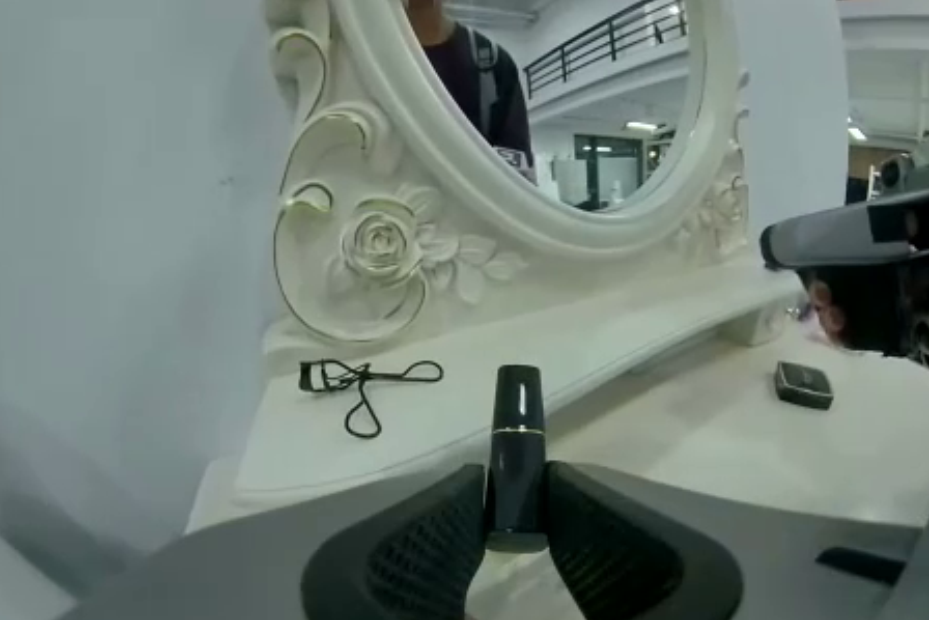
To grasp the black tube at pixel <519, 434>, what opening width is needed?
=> Around 0.019 m.
